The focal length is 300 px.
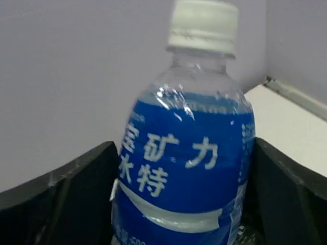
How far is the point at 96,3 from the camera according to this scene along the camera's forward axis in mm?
406

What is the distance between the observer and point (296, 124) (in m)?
0.553

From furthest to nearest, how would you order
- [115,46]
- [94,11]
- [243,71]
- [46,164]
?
[243,71]
[46,164]
[115,46]
[94,11]

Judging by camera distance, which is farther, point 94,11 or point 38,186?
point 94,11

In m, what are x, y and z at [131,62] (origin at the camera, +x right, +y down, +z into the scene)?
(-0.051, -0.096, 0.482)

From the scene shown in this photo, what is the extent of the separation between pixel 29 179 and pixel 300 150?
0.454 m

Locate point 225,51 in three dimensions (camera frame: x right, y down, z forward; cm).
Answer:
(2.7, -3.2, 12.9)

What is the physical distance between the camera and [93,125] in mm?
507

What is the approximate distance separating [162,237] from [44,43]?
35.2cm

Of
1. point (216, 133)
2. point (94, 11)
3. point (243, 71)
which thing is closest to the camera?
point (216, 133)

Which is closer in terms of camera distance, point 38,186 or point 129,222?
point 38,186

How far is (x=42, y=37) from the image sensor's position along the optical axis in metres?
0.395

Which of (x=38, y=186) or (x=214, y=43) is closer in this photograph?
(x=38, y=186)

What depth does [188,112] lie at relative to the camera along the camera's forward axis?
0.382 feet

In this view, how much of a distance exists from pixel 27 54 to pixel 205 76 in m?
0.336

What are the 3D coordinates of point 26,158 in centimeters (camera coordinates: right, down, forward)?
(-20.6, 5.3, 47.3)

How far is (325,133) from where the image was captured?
20.58 inches

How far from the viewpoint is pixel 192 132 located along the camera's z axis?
11.5cm

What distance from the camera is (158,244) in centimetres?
12.3

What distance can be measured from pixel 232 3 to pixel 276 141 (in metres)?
0.266

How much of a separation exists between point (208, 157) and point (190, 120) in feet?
0.053

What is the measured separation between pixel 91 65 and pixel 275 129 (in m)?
0.351

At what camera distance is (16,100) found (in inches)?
16.59
